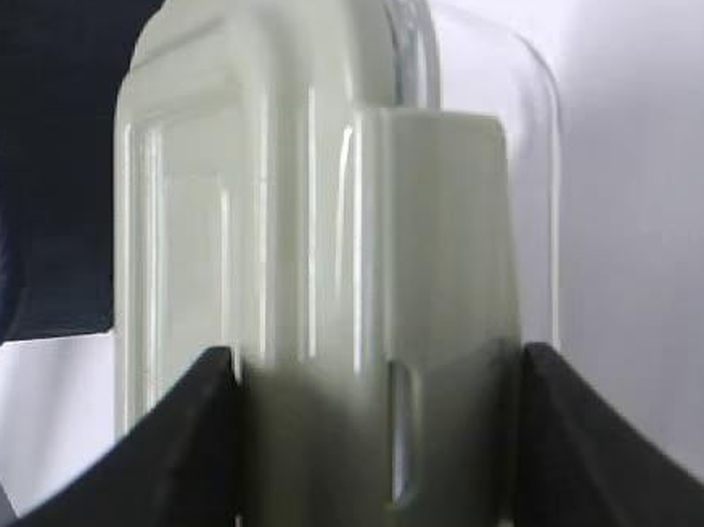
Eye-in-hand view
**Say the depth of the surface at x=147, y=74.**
Estimated at 15.9 centimetres.

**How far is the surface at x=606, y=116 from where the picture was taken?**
The surface at x=606, y=116 sits about 22.4 centimetres away.

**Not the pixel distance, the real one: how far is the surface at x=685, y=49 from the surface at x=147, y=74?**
Straight line: 13.9 centimetres.

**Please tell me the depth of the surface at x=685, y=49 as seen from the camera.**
That's 20.5 centimetres.

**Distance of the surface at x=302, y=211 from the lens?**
Approximately 10.3 centimetres.

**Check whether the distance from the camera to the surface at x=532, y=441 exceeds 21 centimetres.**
no

